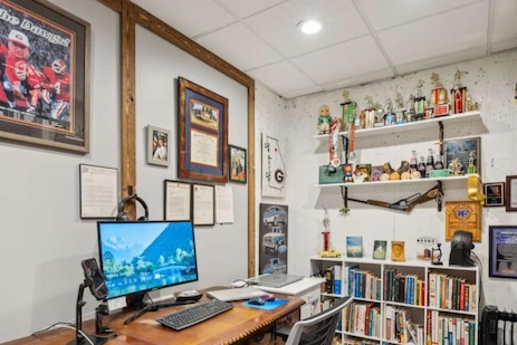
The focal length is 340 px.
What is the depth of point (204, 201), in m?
2.512
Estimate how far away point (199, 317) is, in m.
1.662
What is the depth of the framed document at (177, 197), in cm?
228.3
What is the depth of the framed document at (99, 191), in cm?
180.8
